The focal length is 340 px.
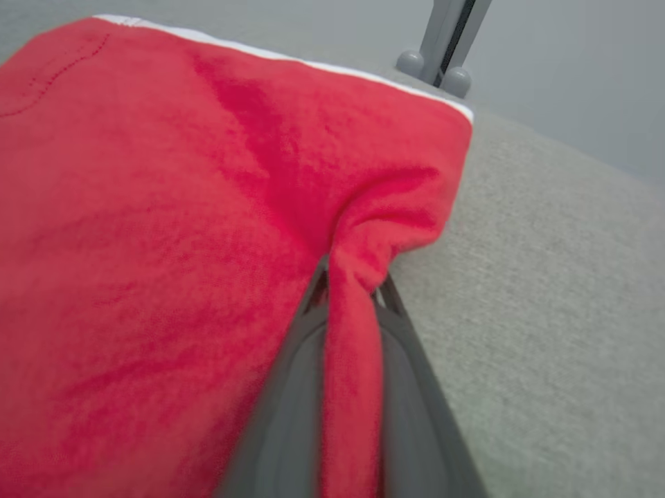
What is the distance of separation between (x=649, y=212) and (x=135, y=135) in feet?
0.840

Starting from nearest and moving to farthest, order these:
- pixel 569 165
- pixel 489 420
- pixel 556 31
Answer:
pixel 489 420
pixel 569 165
pixel 556 31

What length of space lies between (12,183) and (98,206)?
28mm

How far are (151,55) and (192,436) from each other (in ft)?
0.452

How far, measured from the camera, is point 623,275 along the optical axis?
141mm

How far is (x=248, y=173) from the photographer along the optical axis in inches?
4.60

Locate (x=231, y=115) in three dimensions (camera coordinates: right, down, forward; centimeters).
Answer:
(-3.7, -4.9, 12.4)

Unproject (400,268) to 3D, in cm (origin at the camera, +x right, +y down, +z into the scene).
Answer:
(2.5, 0.7, 12.4)

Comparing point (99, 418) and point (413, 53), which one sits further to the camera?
point (413, 53)

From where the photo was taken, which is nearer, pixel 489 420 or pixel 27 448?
pixel 27 448

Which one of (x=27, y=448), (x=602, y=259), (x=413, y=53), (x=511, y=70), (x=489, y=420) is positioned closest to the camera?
(x=27, y=448)

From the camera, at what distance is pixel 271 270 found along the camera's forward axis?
4.14 inches

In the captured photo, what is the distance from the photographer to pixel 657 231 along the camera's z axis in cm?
16.5

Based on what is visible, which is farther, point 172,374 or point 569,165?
point 569,165

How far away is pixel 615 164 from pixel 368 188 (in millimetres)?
503

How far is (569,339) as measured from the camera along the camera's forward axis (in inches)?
4.71

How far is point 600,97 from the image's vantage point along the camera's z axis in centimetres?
37.9

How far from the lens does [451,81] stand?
0.450m

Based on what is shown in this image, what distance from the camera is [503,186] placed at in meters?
0.163

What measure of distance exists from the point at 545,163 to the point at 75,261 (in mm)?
219

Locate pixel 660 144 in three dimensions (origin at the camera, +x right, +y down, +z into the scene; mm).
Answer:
(410, -132, 380)

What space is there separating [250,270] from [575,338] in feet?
0.398

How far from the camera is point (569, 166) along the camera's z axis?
0.187 m
